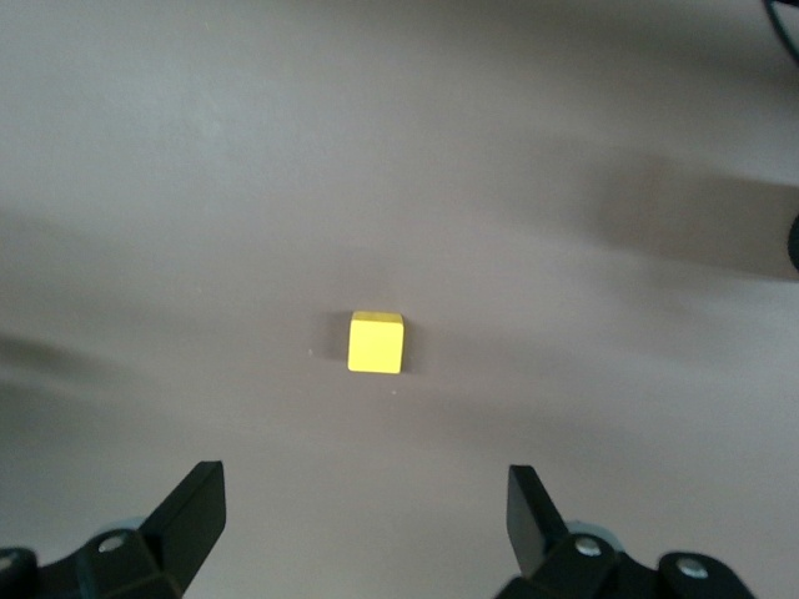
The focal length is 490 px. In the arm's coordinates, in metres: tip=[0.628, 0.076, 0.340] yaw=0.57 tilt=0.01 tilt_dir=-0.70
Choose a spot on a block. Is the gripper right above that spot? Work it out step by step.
Block: pixel (377, 342)
Spot straight below the gripper: (386, 324)
Offset right in the picture ≈ -0.009 m
Offset up in the picture ≈ -0.017 m
Picture right, in the arm's axes = (cos(yaw), sin(yaw)) = (cos(0.57), sin(0.57)) = (0.842, 0.540)
Picture up, in the arm's axes = (-sin(yaw), cos(yaw)) = (-0.540, 0.842)
Move = offset right · picture right + offset up · picture up = -0.009 · (0.842, 0.540) + (-0.017) · (-0.540, 0.842) = (0.002, -0.019) m
New position = tip + move = (0.628, 0.076) + (0.002, -0.019) = (0.630, 0.057) m
Length of the move = √(0.002² + (-0.019)²) = 0.019 m
Lined up (within 0.02 m)? 0.019 < 0.02, so yes
